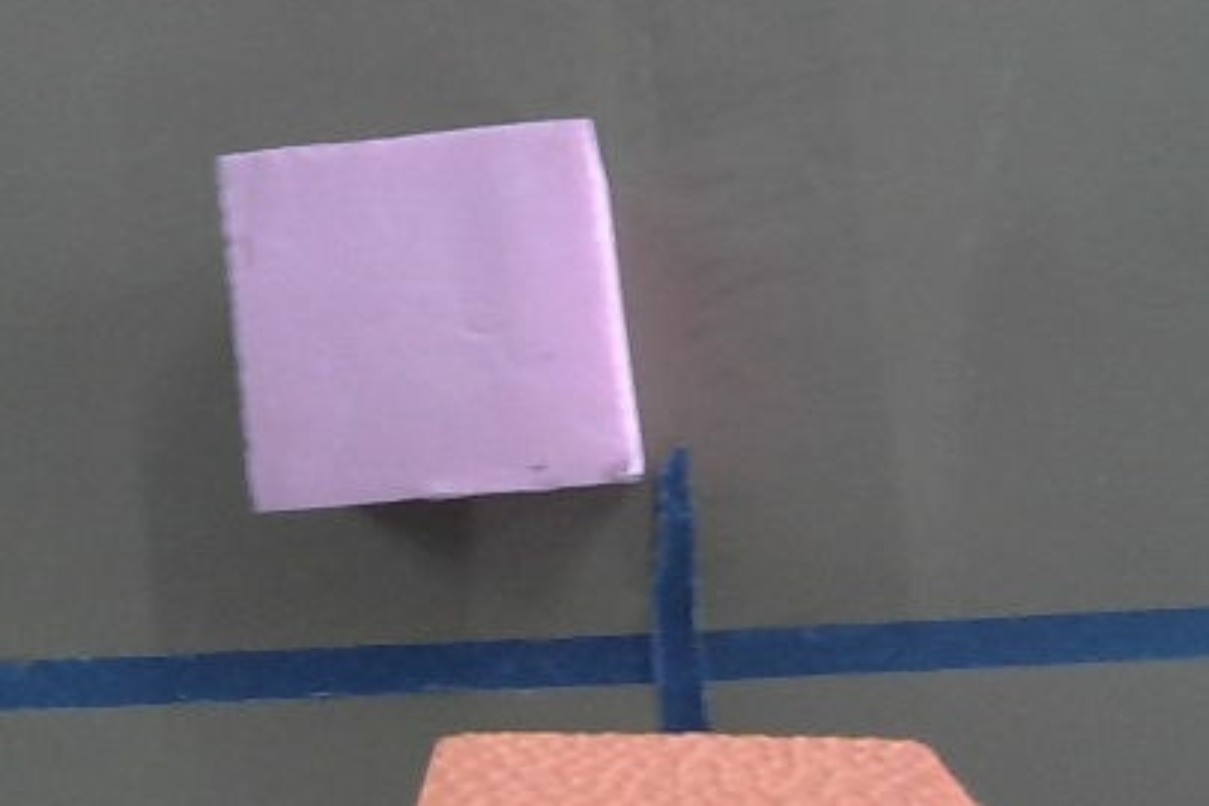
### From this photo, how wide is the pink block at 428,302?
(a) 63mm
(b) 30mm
a

